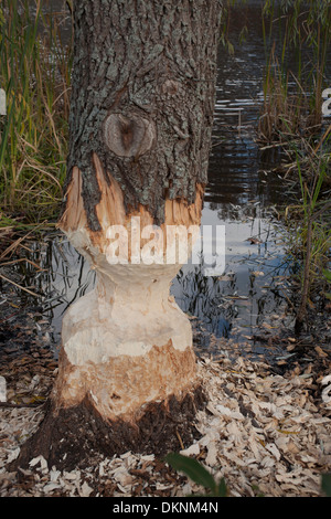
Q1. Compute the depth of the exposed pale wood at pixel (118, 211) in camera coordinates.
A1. 1.80 m.

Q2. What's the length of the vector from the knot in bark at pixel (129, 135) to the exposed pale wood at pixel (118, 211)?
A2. 0.17 m.

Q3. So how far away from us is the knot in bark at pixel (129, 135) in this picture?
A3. 1.74 m.

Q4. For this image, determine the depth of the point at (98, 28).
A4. 1.71 m.

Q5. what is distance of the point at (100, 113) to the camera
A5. 1.73 m.

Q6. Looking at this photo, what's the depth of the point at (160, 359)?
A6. 1.92 m.

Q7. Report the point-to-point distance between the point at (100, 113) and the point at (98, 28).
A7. 0.18 m.

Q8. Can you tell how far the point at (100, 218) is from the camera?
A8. 1.81 m.

